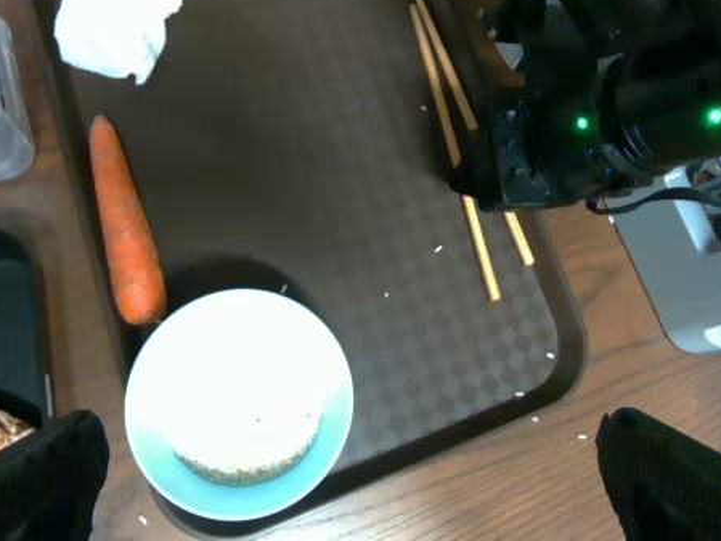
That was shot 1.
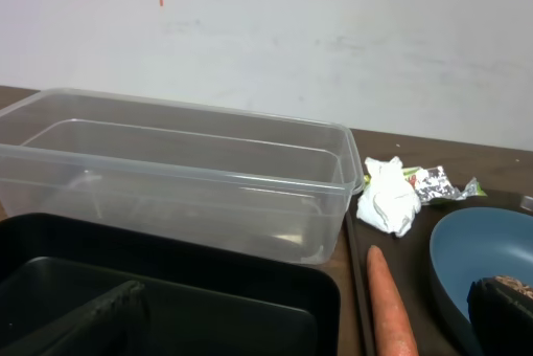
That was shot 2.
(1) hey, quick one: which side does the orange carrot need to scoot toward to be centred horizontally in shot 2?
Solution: left
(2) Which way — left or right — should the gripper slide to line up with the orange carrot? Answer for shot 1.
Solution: left
